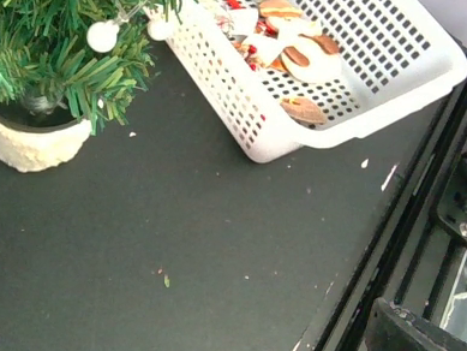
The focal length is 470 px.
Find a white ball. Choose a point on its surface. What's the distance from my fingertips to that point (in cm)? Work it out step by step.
Where the fingertips would meet: at (168, 329), depth ≈ 9.6 cm
White ball: at (101, 34), depth ≈ 24.0 cm
Ahead = object depth − fingertip depth = 24.0 − 9.6 = 14.4 cm
Right of the fingertips ≈ -3.3 cm
Down from the fingertips ≈ -10.1 cm
Distance = √(ahead² + right² + down²) = √(14.4² + (-3.3)² + (-10.1)²) = 17.9 cm
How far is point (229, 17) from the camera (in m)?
0.53
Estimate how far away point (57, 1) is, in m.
0.24
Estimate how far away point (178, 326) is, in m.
0.36
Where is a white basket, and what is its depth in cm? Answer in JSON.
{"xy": [402, 61], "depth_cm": 50.6}
